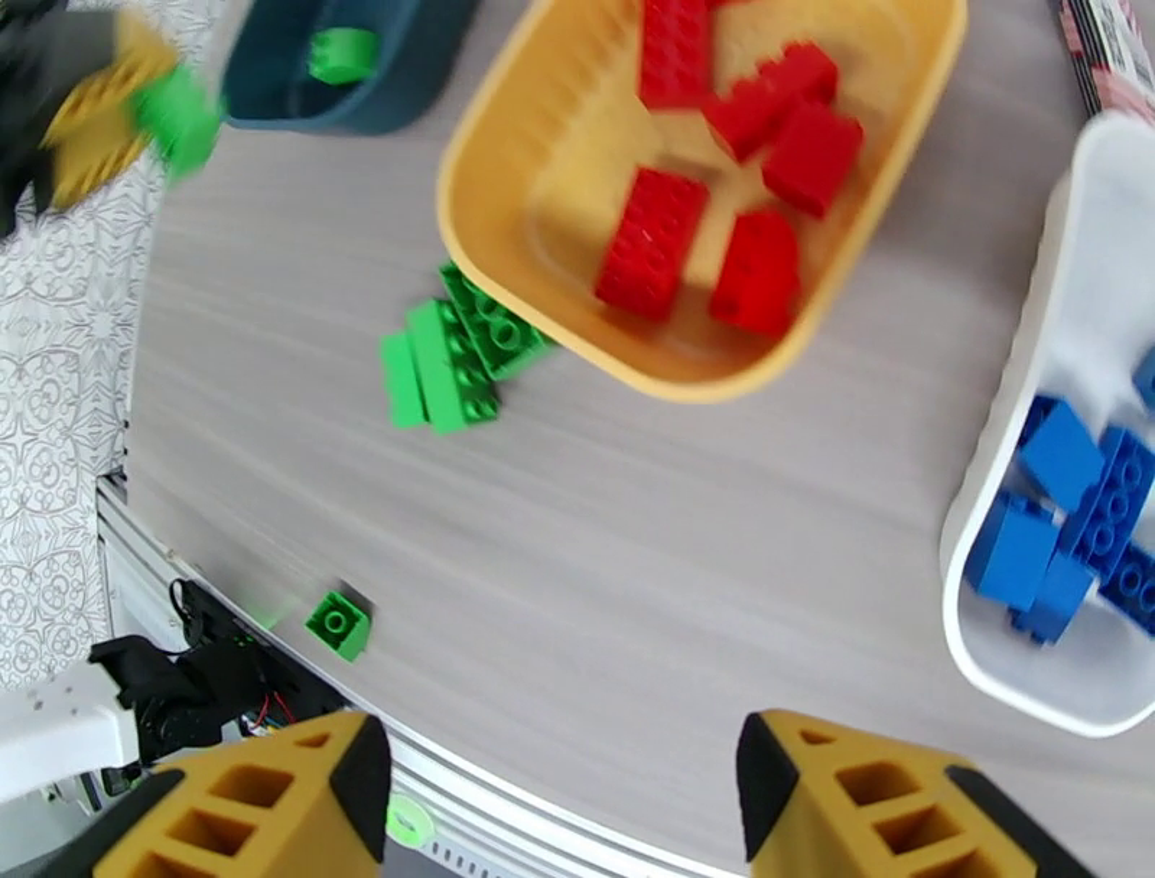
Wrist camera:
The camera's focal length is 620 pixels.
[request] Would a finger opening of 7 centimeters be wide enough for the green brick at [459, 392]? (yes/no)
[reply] yes
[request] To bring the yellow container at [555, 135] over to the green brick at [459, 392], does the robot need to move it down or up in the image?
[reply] down
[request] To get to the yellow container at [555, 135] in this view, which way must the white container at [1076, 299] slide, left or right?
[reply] left
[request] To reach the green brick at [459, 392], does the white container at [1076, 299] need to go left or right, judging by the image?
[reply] left
